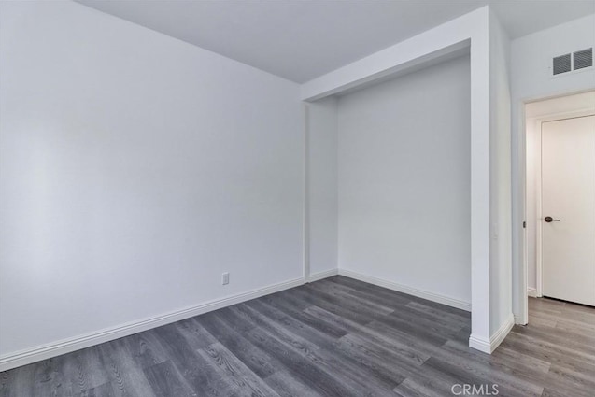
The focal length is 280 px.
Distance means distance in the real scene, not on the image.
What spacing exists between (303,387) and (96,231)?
208 cm

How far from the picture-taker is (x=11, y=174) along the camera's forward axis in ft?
6.80

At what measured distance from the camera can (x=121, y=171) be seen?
2.54 m

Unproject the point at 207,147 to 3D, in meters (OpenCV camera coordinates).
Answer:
(-0.98, -0.56, 3.08)

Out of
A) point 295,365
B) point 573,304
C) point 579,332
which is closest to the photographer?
point 295,365

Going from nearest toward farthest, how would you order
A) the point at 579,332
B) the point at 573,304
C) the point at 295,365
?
the point at 295,365, the point at 579,332, the point at 573,304

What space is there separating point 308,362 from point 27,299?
2.18m

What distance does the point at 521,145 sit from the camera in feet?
9.02

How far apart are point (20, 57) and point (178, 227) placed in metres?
1.77

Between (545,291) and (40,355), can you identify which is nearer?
(40,355)

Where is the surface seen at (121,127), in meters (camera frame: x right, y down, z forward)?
(-1.58, -0.64, 2.55)

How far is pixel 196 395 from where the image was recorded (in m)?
1.83

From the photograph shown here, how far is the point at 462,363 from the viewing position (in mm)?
2135

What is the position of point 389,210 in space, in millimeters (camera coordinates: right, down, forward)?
(1244, 165, 3850)

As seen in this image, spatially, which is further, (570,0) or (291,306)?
(291,306)

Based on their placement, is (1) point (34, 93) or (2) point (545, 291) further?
(2) point (545, 291)

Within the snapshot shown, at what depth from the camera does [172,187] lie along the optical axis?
2.83 m

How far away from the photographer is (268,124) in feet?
11.9

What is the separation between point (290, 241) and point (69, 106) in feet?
8.86

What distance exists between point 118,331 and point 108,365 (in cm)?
42

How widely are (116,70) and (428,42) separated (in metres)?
2.86

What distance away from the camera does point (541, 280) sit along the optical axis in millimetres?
3525

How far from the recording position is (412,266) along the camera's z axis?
11.8ft
